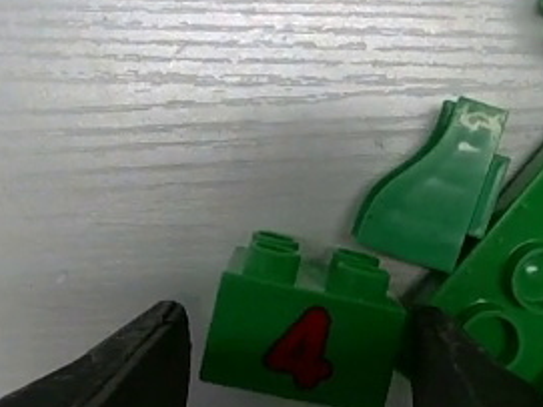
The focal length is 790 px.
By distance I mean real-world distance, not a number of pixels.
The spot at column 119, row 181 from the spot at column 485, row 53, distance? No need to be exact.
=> around 8 centimeters
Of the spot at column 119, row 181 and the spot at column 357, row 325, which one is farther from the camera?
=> the spot at column 119, row 181
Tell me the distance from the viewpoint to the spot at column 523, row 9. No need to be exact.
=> around 15 centimeters
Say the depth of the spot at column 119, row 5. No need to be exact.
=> around 16 centimeters
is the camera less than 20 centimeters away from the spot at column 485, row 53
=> yes
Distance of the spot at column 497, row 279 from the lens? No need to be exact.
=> around 15 centimeters
